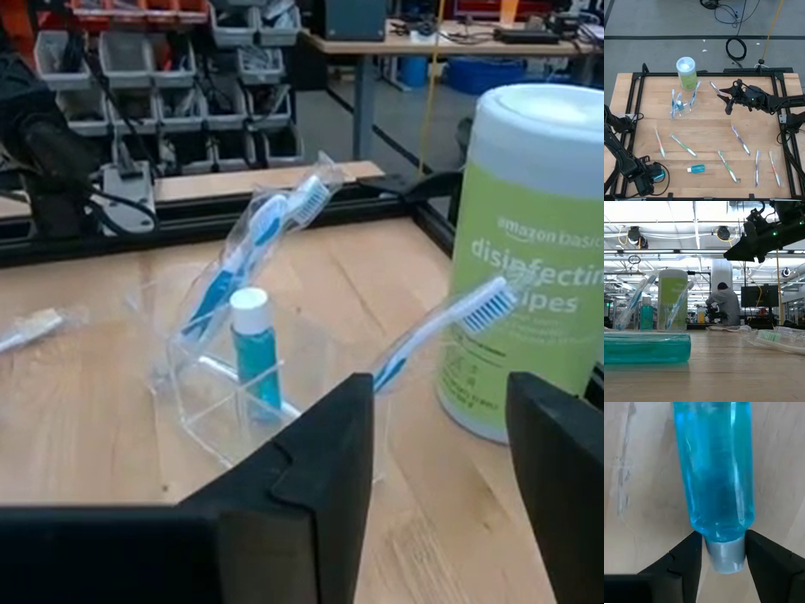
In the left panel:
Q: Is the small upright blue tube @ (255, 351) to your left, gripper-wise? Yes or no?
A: yes
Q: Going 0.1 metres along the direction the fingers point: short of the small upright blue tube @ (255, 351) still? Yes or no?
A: yes
